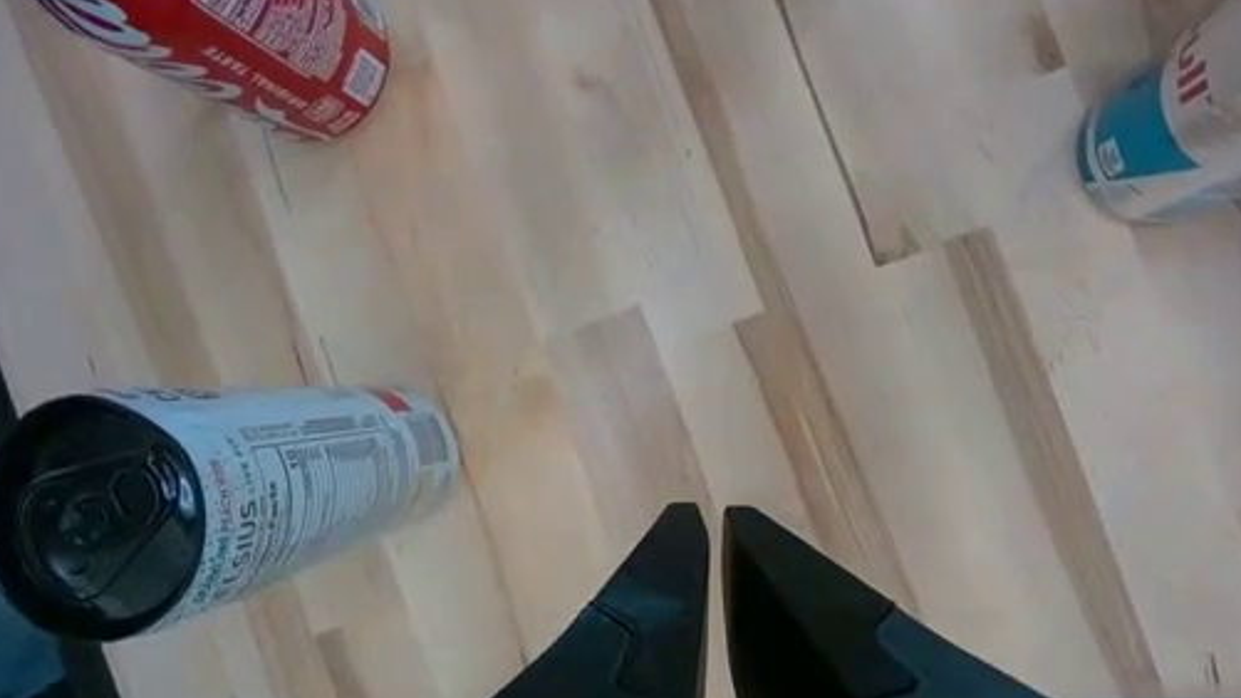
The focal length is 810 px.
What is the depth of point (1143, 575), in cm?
28.9
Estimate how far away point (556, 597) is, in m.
0.32
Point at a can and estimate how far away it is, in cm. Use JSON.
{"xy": [169, 493], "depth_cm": 17.3}
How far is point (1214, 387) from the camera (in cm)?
28.4
